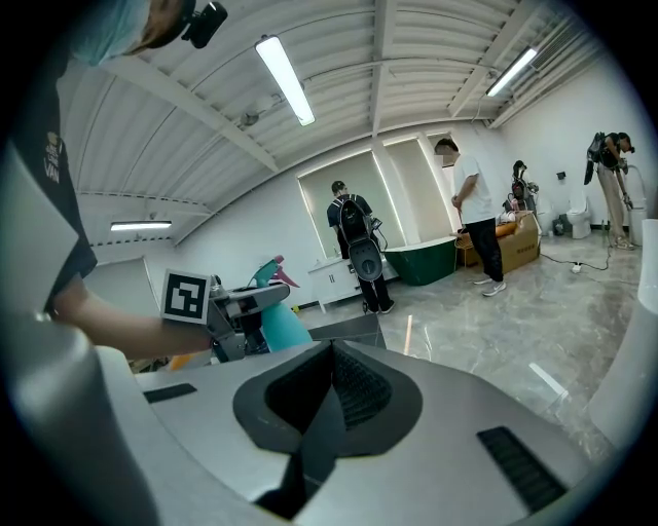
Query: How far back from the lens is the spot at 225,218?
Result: 308.3 cm
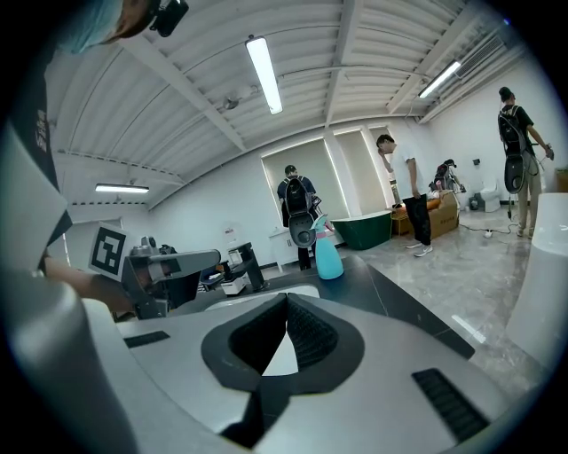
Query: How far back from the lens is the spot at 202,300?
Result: 50.8 cm
